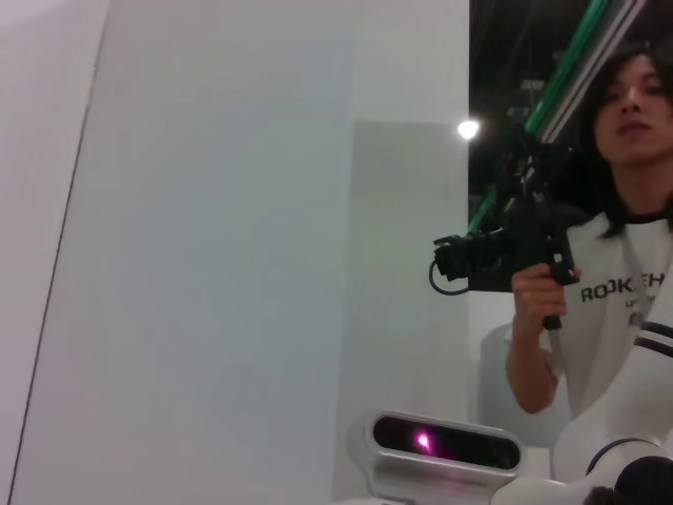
1. What's the length of the vector from the point at column 157, row 196 to the person located at column 620, row 254?
73.1 cm.
2. What's the length of the vector from the white wall located at column 232, row 233 to the point at column 516, row 76?
419.8 cm.
3. What's the length of the vector from the point at column 281, row 44 to the point at column 425, row 197?
96.5 cm.
4. What's the length of the vector from the point at column 184, row 334 to the point at column 612, row 189?
75.2 cm.
5. At what distance from the camera does the point at column 184, row 334 appear?
83.5 cm.
6. What's the depth of the white wall located at column 232, row 233 in this frame?
88.9 cm.
7. Checking: how far is the person located at column 620, row 254 from my camera right now?
104.6 cm.
8. Give the depth of the point at column 157, row 196 relative to the camera.
87.9 cm.
